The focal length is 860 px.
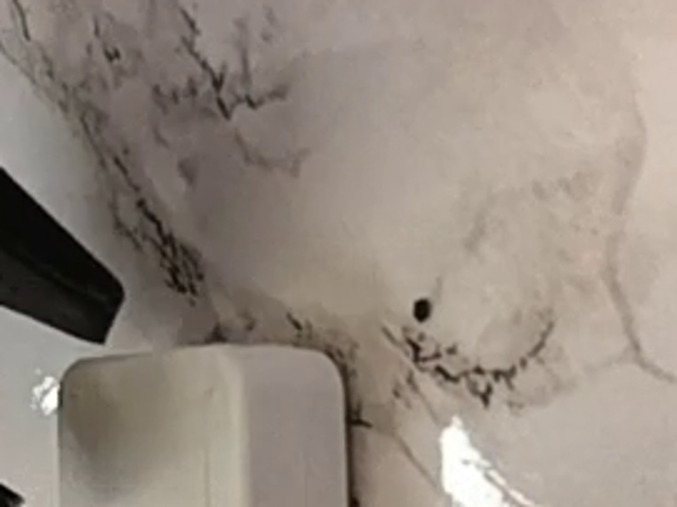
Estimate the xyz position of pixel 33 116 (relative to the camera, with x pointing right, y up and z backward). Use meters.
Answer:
(-0.059, 0.027, -0.159)

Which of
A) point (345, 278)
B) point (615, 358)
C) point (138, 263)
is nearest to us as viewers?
point (615, 358)

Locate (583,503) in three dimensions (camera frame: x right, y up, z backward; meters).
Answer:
(0.026, -0.026, -0.086)

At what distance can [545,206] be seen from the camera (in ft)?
0.307

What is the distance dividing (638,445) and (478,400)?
0.020 metres

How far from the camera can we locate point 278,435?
94 mm

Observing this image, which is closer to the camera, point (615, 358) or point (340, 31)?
point (615, 358)

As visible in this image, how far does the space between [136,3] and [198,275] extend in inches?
2.05

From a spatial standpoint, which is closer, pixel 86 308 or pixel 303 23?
pixel 86 308

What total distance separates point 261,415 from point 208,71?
0.196ft

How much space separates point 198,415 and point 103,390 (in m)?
0.018

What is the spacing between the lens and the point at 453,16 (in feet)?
0.339

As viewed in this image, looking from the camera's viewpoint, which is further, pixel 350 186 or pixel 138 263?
pixel 138 263

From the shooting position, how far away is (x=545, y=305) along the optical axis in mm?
92

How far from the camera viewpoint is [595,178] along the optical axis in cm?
9.0

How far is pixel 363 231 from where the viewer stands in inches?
4.26

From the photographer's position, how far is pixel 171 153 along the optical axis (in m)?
0.132

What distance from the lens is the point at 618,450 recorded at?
85 mm

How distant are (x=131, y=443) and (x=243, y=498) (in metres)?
0.019

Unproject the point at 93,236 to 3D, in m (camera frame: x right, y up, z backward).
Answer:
(-0.042, 0.003, -0.143)

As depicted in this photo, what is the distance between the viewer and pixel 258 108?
122 mm

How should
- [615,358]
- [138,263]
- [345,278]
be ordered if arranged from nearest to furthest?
[615,358], [345,278], [138,263]

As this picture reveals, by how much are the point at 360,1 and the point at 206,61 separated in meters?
0.030
